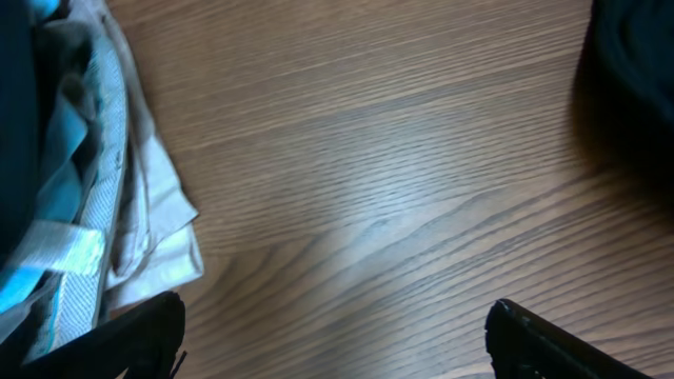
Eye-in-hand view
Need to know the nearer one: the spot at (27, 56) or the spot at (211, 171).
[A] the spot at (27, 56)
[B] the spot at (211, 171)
A
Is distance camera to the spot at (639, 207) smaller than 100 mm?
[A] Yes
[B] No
B
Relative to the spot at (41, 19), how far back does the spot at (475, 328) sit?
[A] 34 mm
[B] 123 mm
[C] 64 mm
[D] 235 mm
C
